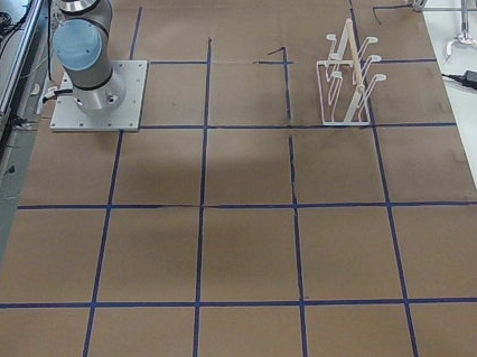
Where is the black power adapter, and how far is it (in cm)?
(476, 77), 133.0 cm
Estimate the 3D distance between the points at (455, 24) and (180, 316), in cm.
133.2
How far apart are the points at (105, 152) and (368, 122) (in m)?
0.746
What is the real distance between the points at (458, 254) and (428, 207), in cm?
12.9
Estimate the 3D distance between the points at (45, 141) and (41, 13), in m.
1.610
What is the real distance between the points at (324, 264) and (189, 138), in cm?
49.3
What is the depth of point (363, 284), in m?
0.962
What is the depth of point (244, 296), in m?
0.954
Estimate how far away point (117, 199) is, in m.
1.075
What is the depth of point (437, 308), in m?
0.933
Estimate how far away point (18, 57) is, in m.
2.179
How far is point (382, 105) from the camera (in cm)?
121.6
